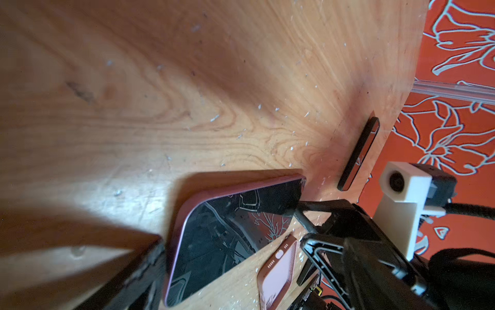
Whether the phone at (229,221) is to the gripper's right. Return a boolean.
False

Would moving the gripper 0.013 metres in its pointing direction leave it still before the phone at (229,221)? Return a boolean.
True

